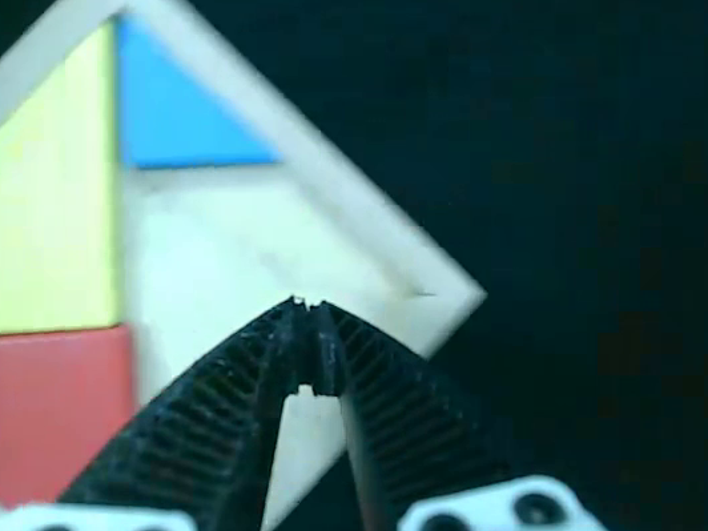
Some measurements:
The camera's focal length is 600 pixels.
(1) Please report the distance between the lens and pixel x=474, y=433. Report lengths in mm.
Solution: Roughly 93 mm from the viewpoint.
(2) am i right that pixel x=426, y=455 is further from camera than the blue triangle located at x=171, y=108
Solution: no
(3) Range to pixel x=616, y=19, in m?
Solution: 0.157 m from the camera.
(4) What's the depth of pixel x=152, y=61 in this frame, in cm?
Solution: Approximately 14.3 cm.
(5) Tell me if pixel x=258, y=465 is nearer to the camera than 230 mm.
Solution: yes
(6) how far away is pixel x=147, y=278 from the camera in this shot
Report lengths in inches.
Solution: About 5.8 in from the camera.
